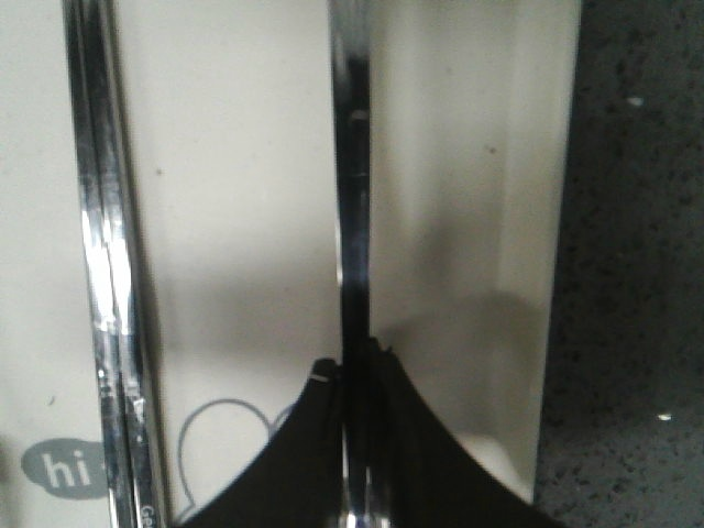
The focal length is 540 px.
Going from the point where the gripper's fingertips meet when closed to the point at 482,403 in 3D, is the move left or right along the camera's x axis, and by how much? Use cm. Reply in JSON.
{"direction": "right", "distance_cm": 3.0}

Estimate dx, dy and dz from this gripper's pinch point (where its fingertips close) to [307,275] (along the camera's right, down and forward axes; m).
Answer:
(-0.013, -0.026, 0.012)

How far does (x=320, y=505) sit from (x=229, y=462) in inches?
3.30

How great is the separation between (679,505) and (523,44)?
121 millimetres

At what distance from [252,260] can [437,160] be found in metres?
0.049

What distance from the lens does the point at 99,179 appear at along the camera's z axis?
0.124 meters

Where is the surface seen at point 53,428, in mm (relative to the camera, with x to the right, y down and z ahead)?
(-76, 46, 141)

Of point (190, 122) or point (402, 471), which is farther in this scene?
point (190, 122)

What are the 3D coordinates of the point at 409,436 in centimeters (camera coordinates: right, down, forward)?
(0.9, 2.8, 8.2)

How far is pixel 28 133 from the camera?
4.86 inches

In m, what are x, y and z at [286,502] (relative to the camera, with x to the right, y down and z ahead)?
(-0.008, 0.030, 0.066)

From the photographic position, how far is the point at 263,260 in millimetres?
128

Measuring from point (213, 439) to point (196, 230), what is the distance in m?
0.054

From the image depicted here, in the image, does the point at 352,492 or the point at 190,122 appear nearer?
the point at 352,492

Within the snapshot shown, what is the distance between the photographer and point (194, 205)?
0.412 ft

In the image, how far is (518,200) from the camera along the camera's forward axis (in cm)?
12.1

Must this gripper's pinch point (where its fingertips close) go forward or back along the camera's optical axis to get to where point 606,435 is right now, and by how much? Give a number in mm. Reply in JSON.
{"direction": "forward", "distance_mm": 19}

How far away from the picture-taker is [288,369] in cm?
13.4

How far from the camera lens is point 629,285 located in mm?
127

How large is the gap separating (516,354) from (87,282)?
104 millimetres

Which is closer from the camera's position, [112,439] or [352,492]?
[352,492]

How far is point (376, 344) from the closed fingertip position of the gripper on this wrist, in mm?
12

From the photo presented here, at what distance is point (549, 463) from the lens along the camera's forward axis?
13.8 cm

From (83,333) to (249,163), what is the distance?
6.0 cm

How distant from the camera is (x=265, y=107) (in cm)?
12.0
